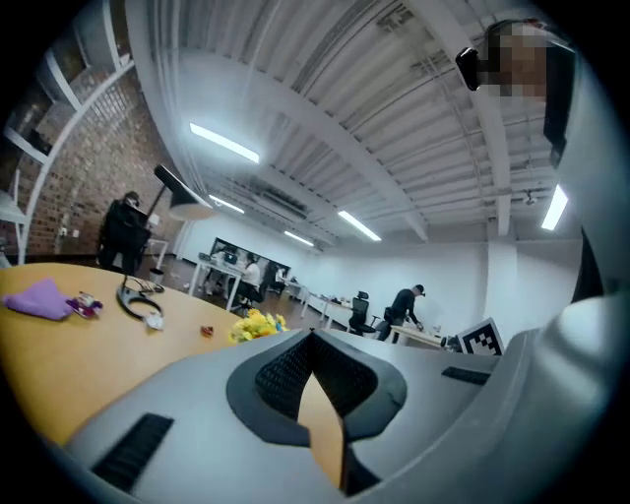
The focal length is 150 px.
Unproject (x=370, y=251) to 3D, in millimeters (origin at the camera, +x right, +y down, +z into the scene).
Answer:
(1695, -17, 4477)

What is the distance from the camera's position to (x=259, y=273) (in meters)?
2.835

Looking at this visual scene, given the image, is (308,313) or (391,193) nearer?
(391,193)

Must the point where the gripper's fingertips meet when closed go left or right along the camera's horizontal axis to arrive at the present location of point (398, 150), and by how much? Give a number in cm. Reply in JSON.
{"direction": "right", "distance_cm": 111.9}

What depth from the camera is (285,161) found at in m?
2.665

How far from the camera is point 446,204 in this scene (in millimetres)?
2186

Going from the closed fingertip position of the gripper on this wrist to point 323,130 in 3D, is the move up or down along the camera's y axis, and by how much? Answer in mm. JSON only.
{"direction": "up", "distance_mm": 1572}

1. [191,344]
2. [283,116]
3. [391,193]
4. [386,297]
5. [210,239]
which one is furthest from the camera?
[210,239]

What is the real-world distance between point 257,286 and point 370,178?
112.21 inches

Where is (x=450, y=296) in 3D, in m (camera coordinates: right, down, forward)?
(2.639, 0.880, 2.292)

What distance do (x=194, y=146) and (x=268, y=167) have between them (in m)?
2.141

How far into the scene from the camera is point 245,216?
17.311ft

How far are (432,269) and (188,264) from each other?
7475 millimetres

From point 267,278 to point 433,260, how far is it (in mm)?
3630

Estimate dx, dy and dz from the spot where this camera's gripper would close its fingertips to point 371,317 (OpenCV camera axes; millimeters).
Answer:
(1451, 1663, 3499)

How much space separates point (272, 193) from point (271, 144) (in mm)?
1839

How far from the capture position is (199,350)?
0.323 m

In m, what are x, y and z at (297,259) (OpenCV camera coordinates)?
(-0.753, 0.308, 6.215)

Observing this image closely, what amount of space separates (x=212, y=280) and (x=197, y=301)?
3070mm

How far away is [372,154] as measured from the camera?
190.4 centimetres

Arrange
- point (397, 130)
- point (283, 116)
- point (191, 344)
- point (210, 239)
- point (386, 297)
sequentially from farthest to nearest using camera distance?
point (210, 239) > point (386, 297) > point (283, 116) > point (397, 130) > point (191, 344)

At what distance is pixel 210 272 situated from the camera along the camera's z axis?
3.502 m

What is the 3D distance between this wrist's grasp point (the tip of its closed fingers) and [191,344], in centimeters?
49.6

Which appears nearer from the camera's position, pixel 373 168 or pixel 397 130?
pixel 397 130

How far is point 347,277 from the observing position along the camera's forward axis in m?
4.872

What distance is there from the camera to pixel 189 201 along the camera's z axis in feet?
1.138

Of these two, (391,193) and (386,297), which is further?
(386,297)
